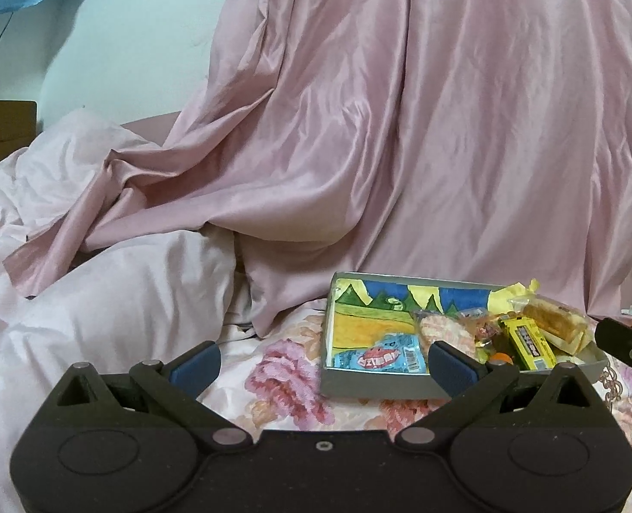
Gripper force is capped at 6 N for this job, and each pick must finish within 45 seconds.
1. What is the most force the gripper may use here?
The gripper may use at most 6 N.
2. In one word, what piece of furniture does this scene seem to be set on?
Bed
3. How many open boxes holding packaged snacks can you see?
One.
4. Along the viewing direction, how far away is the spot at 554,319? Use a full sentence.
The depth at the spot at 554,319 is 12.4 inches.
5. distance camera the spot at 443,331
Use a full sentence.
Looking through the camera, the spot at 443,331 is about 12.4 inches away.
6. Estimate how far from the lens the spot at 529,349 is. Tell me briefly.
The spot at 529,349 sits 11.7 inches from the camera.
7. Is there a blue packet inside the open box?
Yes, there is.
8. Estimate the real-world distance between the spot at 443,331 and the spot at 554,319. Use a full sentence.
The distance separating the spot at 443,331 and the spot at 554,319 is roughly 6.5 inches.
